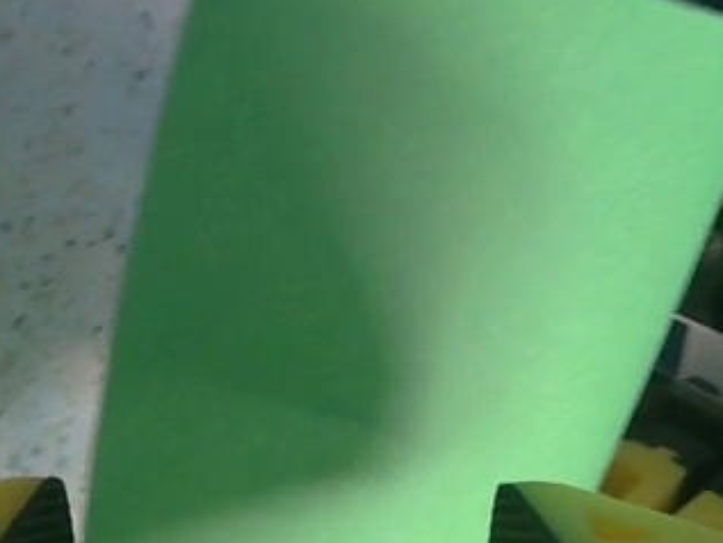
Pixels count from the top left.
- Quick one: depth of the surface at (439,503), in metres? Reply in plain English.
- From the viewpoint of this photo, the surface at (439,503) is 0.124 m away.
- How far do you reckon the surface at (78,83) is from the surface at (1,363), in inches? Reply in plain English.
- Taking depth into account, the surface at (78,83) and the surface at (1,363) are 2.0 in apart.
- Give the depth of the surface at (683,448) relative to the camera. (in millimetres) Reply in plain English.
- The surface at (683,448) sits 196 mm from the camera.
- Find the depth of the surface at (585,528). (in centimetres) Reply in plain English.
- The z-distance from the camera to the surface at (585,528) is 8.1 cm.
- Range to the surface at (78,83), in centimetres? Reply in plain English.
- The surface at (78,83) has a depth from the camera of 15.4 cm.
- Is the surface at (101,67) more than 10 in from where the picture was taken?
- no
